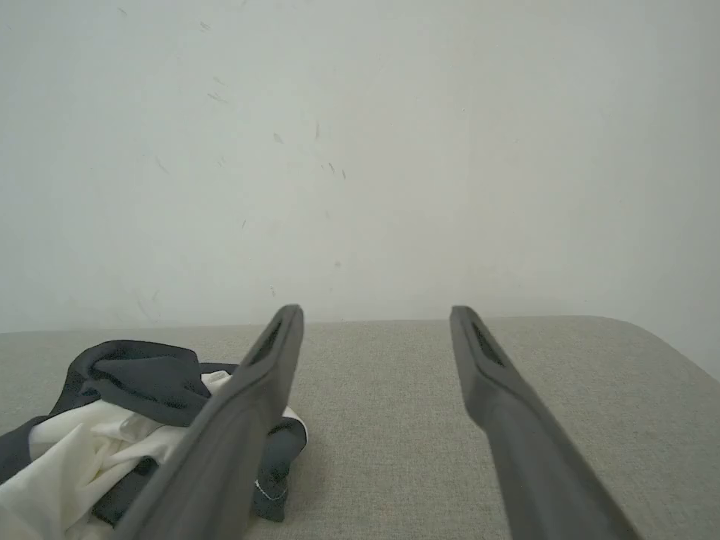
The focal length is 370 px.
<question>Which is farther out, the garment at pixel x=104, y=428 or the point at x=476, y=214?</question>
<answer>The point at x=476, y=214</answer>
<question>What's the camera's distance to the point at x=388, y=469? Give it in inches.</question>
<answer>Approx. 10.7 in</answer>
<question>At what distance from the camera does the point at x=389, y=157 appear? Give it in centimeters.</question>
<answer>Approx. 55.9 cm</answer>
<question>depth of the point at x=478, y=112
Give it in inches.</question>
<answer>Approx. 20.5 in</answer>
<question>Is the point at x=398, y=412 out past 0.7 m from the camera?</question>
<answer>No</answer>
